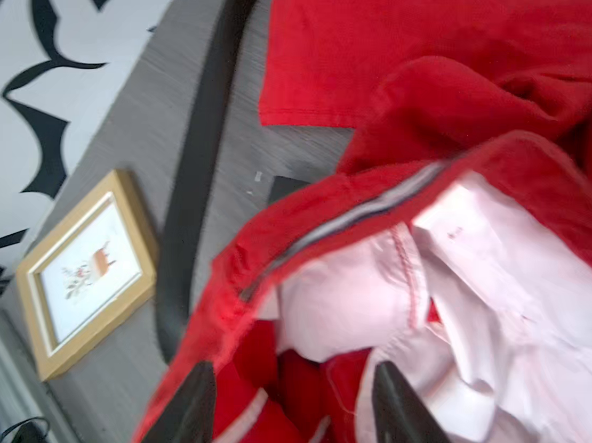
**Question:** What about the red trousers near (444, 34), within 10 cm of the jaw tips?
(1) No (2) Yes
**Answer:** (1)

